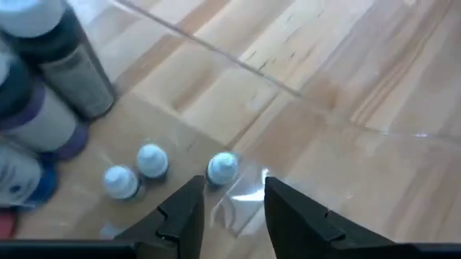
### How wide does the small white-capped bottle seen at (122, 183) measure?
1.8 cm

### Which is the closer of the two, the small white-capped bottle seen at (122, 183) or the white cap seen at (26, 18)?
the white cap

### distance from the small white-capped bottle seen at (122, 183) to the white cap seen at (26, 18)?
8.4 cm

